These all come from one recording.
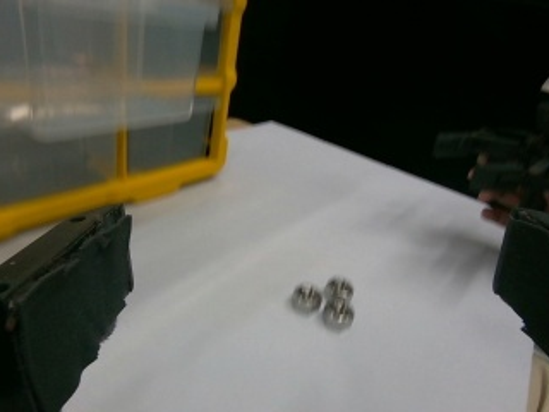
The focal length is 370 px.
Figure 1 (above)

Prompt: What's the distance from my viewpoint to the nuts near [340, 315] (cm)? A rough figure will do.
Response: 28

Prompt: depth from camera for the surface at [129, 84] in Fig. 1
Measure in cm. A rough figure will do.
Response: 24

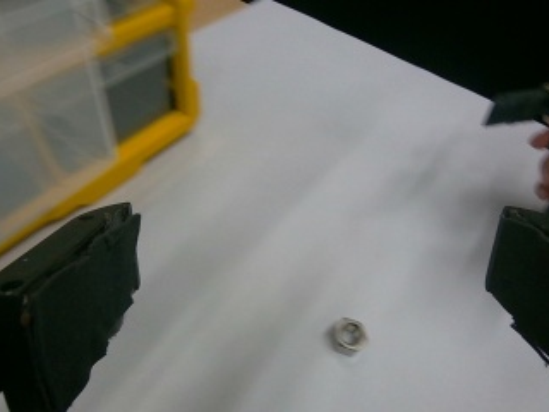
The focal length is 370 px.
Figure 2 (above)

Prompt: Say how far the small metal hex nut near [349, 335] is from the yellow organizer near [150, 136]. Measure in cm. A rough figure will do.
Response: 22

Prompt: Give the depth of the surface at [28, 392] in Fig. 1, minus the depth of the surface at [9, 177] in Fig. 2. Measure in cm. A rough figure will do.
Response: -8

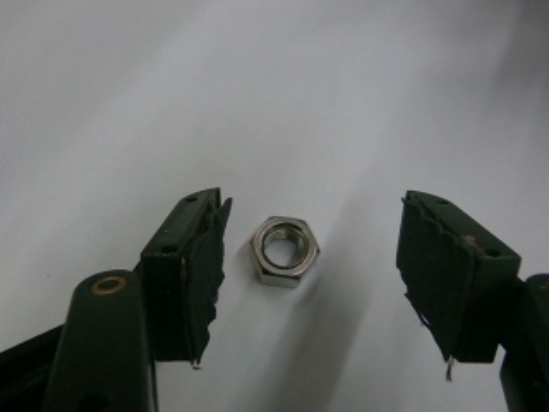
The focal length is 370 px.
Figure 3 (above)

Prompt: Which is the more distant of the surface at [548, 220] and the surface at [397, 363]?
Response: surface at [548, 220]

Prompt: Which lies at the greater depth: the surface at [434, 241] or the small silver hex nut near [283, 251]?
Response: small silver hex nut near [283, 251]

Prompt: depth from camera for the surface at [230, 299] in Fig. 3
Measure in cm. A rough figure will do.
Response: 12

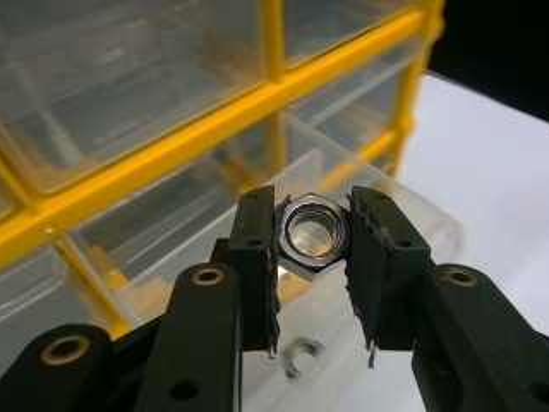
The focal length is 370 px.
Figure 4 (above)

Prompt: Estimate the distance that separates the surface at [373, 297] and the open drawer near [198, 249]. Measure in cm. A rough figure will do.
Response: 10

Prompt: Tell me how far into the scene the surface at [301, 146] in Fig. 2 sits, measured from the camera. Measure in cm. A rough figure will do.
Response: 36

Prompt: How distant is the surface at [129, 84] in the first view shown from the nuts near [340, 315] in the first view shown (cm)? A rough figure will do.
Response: 22

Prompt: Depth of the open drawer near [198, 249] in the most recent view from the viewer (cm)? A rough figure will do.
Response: 16

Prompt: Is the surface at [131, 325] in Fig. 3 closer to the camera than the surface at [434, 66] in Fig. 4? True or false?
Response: True

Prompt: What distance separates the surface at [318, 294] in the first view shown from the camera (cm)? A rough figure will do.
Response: 30

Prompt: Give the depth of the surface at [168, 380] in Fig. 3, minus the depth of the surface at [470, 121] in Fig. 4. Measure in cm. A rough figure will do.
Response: -38

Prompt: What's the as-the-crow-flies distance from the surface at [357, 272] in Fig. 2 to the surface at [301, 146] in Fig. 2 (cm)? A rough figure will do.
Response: 14

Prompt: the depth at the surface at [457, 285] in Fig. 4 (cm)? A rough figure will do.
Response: 7

